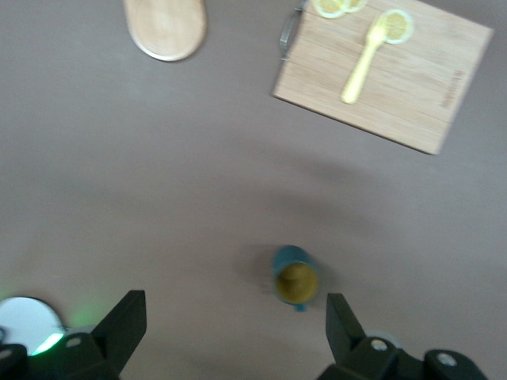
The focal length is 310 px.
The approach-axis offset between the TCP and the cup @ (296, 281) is 40.5 centimetres.
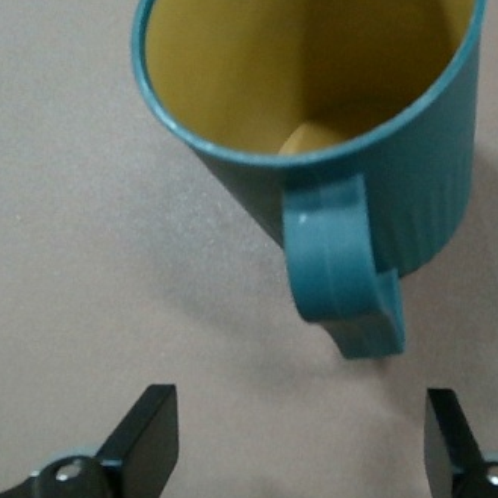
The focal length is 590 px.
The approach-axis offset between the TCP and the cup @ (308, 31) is 3.4 centimetres.
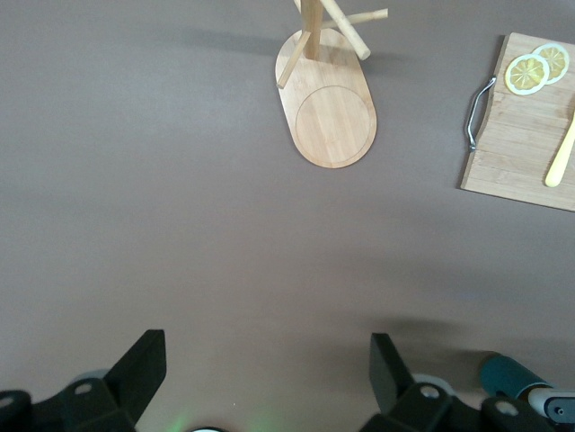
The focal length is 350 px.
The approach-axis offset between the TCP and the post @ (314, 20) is 24.1 centimetres.
